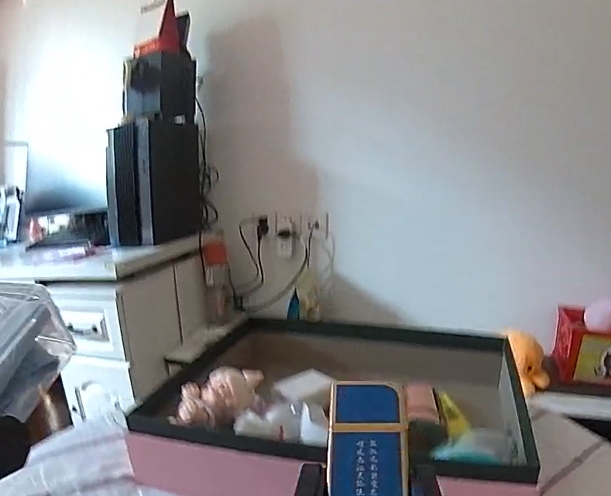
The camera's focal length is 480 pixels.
(1) What's the camera depth reading for the surface at (400,250), in m? A rough figure will do.
Solution: 1.4
(2) Seen from the camera, which is farther off, the surface at (53,12) or the surface at (348,255)?
Solution: surface at (53,12)
(3) Out of the surface at (357,257) and the surface at (112,107), which one is the farther away?
Solution: surface at (112,107)
(4) Is the surface at (189,449) further back in the scene than the surface at (257,321)?
Solution: nope
